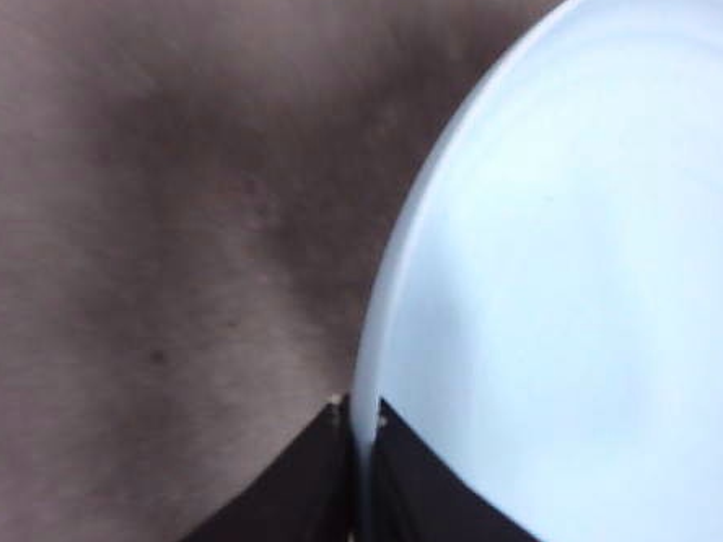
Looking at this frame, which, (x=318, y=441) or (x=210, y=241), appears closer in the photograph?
(x=318, y=441)

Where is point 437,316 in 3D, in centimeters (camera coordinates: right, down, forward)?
(1.6, 1.0, 15.7)

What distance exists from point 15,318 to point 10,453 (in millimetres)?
48

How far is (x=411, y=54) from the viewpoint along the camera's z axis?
308 millimetres

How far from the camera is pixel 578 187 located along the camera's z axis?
0.181 m

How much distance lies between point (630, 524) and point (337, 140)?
17.7cm

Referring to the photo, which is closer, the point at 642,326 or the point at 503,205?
the point at 503,205

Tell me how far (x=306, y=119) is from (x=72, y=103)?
0.299 ft

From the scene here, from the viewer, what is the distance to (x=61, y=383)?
0.873 feet

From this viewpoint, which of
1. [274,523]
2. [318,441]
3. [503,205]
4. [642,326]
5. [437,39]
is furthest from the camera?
[437,39]

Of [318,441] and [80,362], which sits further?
[80,362]

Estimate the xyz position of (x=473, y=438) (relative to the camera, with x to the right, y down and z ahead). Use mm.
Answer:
(25, 37, 164)

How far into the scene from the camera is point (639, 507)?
7.46 inches

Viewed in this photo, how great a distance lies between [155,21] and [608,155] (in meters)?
0.199

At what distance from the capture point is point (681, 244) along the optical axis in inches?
7.83

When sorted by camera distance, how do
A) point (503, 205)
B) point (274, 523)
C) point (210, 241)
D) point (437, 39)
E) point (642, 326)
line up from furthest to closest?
1. point (437, 39)
2. point (210, 241)
3. point (642, 326)
4. point (503, 205)
5. point (274, 523)

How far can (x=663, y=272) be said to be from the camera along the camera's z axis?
0.642ft

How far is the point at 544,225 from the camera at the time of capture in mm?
176

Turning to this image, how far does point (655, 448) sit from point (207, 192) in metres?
0.182

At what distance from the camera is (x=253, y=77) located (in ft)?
0.982

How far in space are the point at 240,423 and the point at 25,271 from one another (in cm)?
9.7

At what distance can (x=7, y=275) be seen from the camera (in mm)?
272

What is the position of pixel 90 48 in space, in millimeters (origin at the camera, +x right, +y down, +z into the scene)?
(-108, -89, 295)
